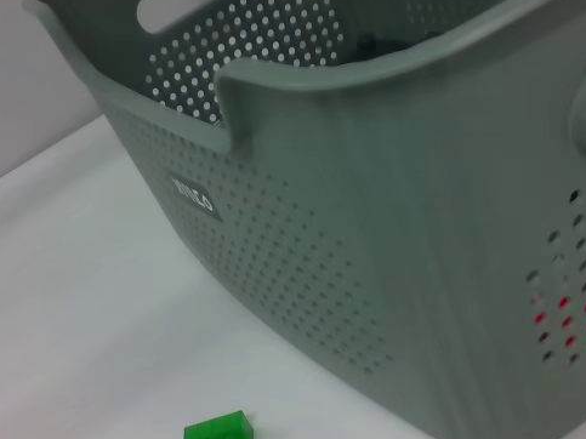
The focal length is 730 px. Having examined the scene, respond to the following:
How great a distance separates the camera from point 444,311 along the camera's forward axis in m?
0.248

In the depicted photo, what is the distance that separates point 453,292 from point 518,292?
24mm

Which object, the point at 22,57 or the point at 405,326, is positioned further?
the point at 22,57

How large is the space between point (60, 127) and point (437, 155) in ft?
2.136

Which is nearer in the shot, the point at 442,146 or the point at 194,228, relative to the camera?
the point at 442,146

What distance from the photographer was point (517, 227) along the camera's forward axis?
0.232 metres

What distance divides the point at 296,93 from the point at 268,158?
5.1 cm

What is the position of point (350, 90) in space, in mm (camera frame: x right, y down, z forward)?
(15, -34, 196)

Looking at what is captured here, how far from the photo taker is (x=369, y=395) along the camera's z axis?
13.79 inches

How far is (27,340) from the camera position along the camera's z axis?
511mm

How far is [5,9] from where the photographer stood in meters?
0.718

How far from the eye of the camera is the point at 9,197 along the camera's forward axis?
714mm

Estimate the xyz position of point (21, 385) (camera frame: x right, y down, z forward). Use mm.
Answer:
(-175, 107, 474)

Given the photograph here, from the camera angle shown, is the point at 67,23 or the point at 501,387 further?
the point at 67,23

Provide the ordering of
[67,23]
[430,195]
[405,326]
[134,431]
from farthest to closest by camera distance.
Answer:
1. [67,23]
2. [134,431]
3. [405,326]
4. [430,195]

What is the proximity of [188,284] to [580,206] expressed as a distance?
30.3 centimetres

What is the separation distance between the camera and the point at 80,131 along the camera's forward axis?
78.1 centimetres

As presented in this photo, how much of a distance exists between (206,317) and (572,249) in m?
0.260

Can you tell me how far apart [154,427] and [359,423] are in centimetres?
11.8

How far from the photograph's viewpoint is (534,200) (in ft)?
0.755

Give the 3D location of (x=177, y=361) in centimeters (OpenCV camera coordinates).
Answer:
(-6.8, 8.5, 43.6)

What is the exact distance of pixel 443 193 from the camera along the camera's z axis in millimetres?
216

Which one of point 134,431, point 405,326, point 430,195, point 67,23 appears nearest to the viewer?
point 430,195
